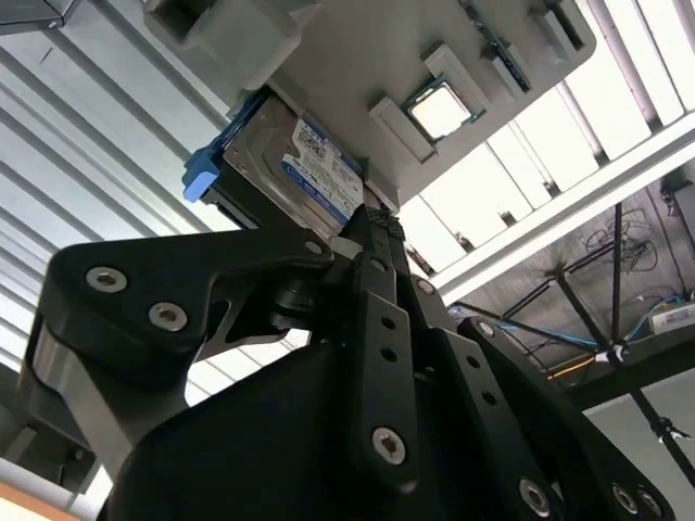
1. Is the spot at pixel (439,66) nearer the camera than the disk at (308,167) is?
No.
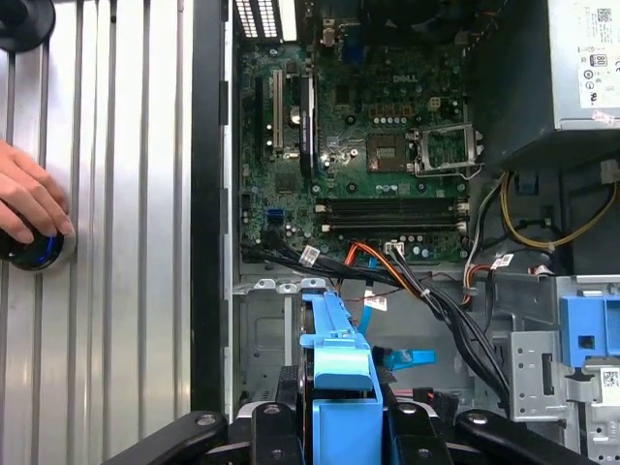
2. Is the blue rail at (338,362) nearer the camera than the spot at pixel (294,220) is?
Yes.
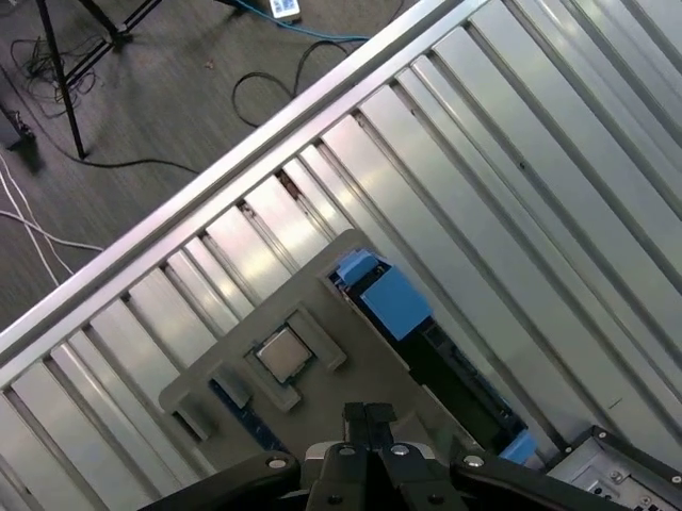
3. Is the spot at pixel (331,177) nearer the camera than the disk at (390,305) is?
No.
